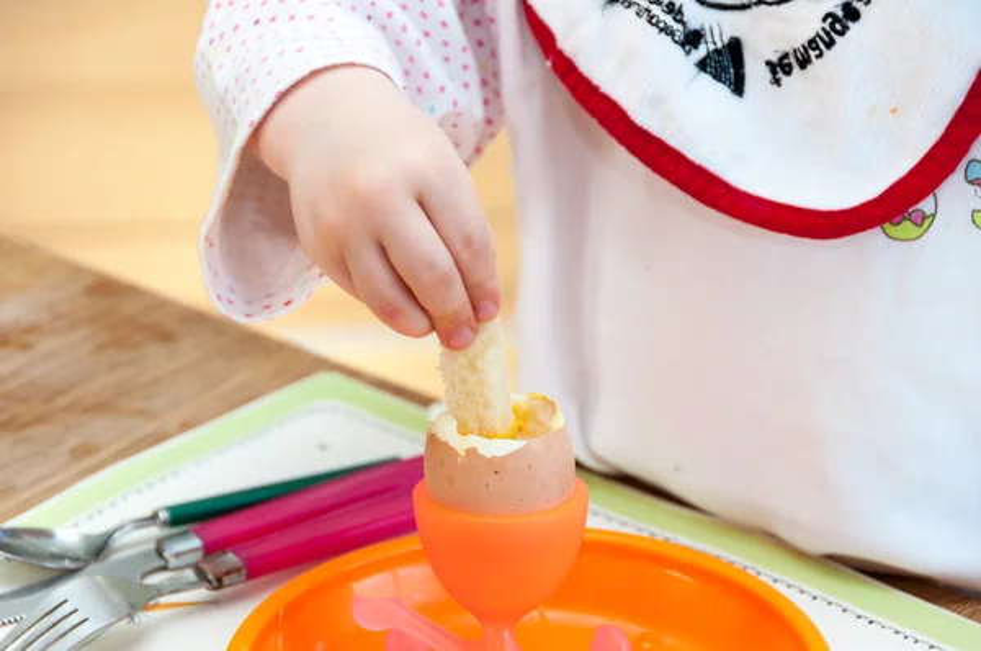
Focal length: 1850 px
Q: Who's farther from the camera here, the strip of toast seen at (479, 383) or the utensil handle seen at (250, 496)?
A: utensil handle
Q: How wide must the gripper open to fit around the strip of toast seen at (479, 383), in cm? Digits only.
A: 2
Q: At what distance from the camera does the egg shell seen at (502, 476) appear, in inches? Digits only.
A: 20
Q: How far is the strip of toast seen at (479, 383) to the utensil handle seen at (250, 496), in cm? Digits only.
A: 15
